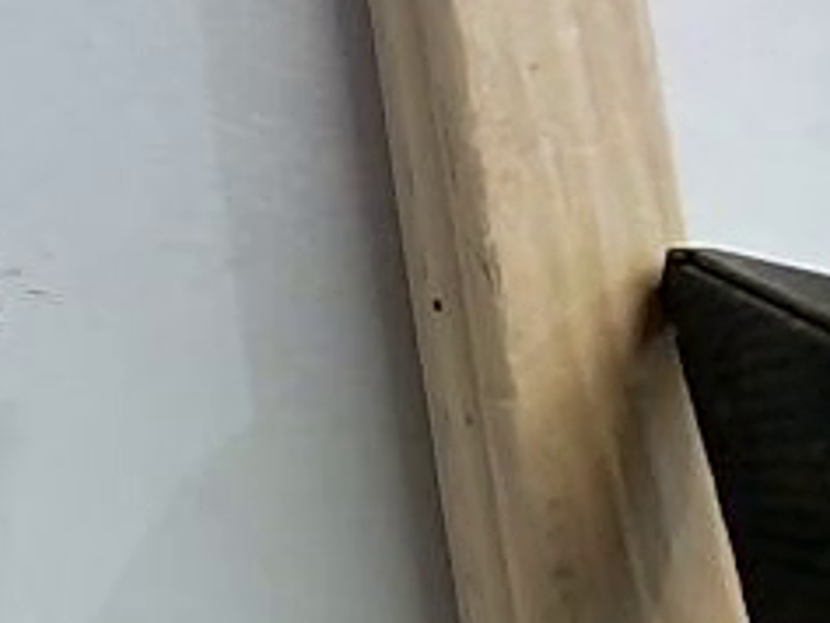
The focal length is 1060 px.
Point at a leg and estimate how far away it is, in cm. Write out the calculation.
Location: (523, 176)
Edge pixels: (392, 163), (665, 119)
Span in pixels = √((665 − 392)² + (163 − 119)²) = 277 px
Actual span ≈ 2.9 cm
Distance = focal length × actual span / span in pixels = 1060 × 2.9 / 277 = 11.1 cm
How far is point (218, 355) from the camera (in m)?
0.118
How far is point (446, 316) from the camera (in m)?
0.110
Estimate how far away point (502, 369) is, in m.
0.099
